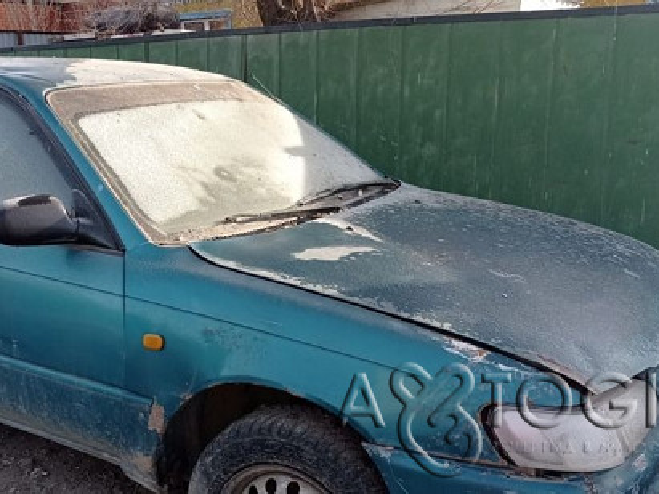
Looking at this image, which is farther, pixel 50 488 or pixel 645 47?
pixel 645 47

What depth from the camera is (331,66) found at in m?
5.76

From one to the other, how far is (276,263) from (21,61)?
1752 mm

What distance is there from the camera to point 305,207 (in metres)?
3.14

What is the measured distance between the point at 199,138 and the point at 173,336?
1.00 m

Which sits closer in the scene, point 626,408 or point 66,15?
point 626,408

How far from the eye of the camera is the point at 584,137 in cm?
497

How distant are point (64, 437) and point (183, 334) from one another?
2.47 ft

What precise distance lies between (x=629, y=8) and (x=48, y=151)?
11.1ft

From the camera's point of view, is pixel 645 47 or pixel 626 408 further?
pixel 645 47

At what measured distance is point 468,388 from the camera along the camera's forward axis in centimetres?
216

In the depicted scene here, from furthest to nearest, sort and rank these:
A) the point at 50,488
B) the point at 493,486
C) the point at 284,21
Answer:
the point at 284,21 → the point at 50,488 → the point at 493,486

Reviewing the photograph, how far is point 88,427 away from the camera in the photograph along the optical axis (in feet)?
9.09

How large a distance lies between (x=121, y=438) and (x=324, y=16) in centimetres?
658

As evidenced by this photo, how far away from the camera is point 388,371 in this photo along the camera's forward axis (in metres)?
2.20

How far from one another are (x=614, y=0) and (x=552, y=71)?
5541 mm

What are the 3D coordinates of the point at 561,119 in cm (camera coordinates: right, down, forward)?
(138, -76, 501)

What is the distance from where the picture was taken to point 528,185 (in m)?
5.16

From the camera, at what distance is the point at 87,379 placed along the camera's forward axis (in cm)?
271

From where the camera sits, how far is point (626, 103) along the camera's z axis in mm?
4845

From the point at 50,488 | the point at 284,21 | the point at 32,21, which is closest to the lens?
the point at 50,488

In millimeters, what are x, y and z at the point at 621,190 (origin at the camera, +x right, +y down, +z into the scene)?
(1696, -331, 4911)

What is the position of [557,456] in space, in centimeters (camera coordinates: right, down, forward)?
(57, 53, 212)
